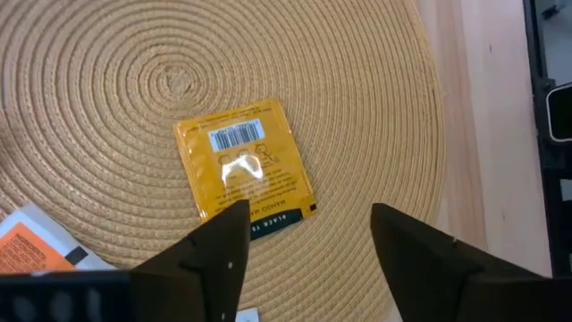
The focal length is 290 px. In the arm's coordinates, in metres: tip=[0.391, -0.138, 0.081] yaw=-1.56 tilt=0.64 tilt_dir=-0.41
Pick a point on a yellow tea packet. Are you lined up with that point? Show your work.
Yellow tea packet: at (237, 146)
Spot straight below the gripper: (274, 220)
Offset right in the picture ≈ -0.024 m
Offset up in the picture ≈ 0.042 m
Picture right, in the arm's axes = (cos(yaw), sin(yaw)) = (cos(-1.56), sin(-1.56)) = (0.011, -1.000)
Picture up, in the arm's axes = (-sin(yaw), cos(yaw)) = (1.000, 0.011)
Move = offset right * picture right + offset up * picture up = -0.024 * (0.011, -1.000) + 0.042 * (1.000, 0.011) = (0.042, 0.024) m
Goal = tip + move = (0.391, -0.138) + (0.042, 0.024) = (0.433, -0.114) m
Length of the move = sqrt(0.042^2 + 0.024^2) = 0.048 m
Lined up (within 0.02 m)? 0.048 >= 0.02, so no
